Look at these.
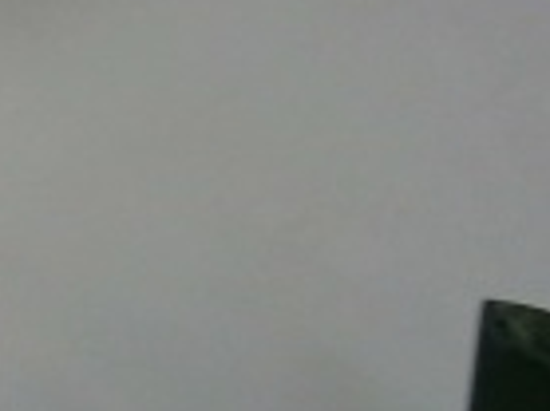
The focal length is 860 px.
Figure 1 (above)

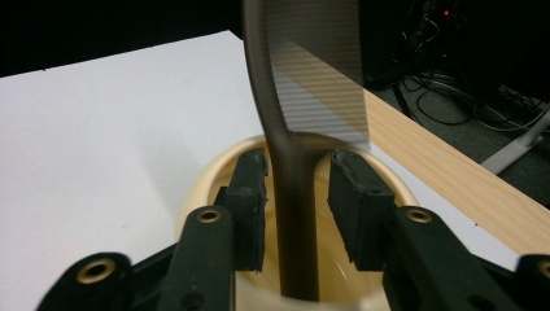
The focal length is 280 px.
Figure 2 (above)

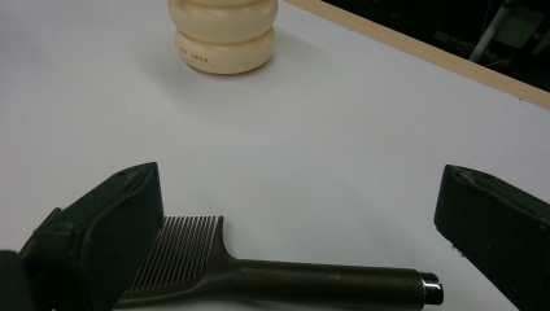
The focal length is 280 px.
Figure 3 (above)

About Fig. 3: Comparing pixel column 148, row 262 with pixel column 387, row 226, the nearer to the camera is pixel column 148, row 262.
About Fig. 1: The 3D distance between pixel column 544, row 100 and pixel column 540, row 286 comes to 2.7 inches.
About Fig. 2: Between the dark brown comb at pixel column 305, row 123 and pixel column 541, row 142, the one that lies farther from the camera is pixel column 541, row 142.
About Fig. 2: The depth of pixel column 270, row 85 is 3.9 inches.
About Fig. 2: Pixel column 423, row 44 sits 64.0 inches from the camera.
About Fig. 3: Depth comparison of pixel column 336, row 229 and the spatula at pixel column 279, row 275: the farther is pixel column 336, row 229.
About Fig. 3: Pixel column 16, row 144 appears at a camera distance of 8.1 inches.
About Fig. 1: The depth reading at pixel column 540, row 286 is 8.0 inches.
